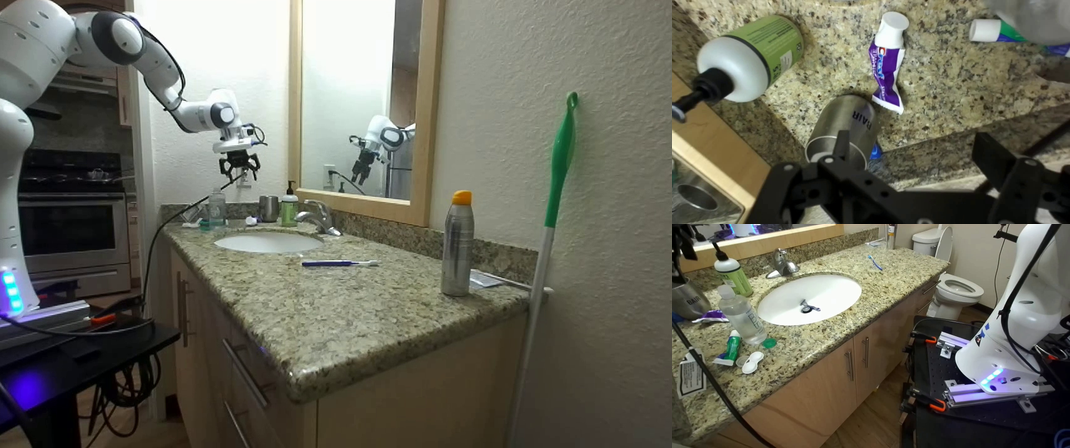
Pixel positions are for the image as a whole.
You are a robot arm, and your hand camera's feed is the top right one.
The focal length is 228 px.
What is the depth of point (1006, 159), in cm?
12.5
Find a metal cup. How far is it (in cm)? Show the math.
Location: (849, 121)
Edges: (815, 125), (876, 137)
Apparent span = √((876 − 815)² + (137 − 125)²) = 62 px
Real span ≈ 8.3 cm
Depth = focal length × real span ÷ apparent span = 228 × 8.3 ÷ 62 = 30.5 cm
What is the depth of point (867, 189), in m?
0.086
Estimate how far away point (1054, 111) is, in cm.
29.6
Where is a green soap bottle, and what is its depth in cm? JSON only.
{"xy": [762, 56], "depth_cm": 22.5}
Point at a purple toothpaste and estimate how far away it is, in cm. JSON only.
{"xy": [886, 75], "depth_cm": 30.4}
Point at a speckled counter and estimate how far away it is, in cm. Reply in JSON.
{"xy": [952, 96], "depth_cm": 32.1}
